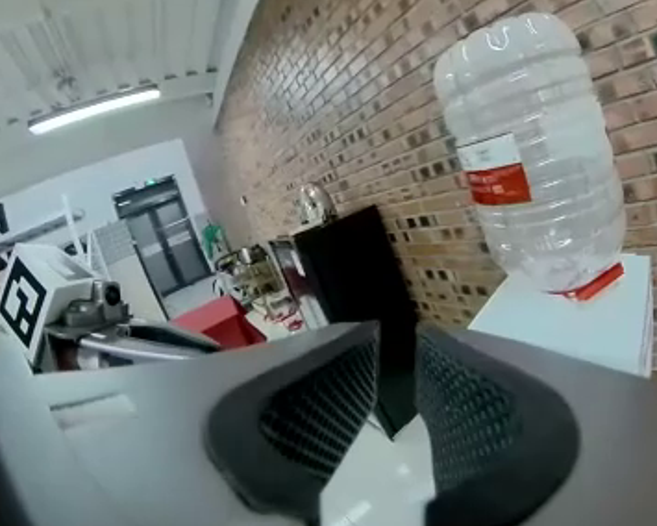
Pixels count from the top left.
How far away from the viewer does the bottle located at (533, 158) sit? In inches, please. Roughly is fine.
About 11 in from the camera.
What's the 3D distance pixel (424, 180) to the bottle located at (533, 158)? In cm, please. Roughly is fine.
~67 cm
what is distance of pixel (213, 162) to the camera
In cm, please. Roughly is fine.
Estimated at 418 cm.
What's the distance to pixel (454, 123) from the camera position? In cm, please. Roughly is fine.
Maybe 35 cm.
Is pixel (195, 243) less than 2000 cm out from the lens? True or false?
true
